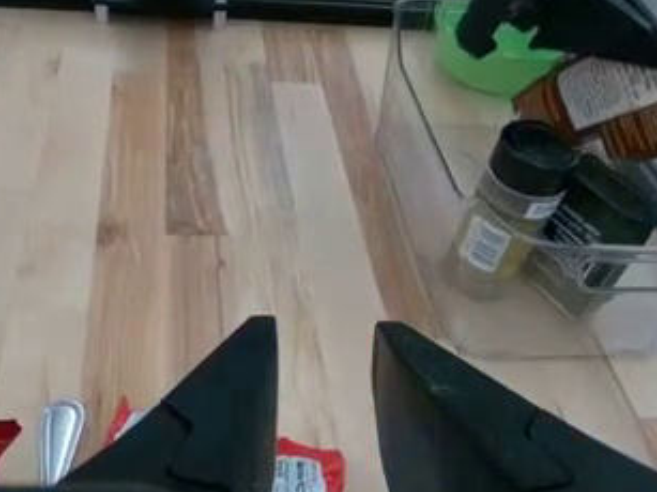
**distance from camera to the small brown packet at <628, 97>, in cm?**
43.9 centimetres

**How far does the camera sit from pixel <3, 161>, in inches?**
18.2 inches

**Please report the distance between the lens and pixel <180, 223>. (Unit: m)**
0.452 metres

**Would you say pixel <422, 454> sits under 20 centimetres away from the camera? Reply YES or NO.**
YES

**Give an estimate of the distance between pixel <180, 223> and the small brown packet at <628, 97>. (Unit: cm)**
28.9 centimetres

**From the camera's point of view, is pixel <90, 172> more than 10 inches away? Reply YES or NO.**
YES

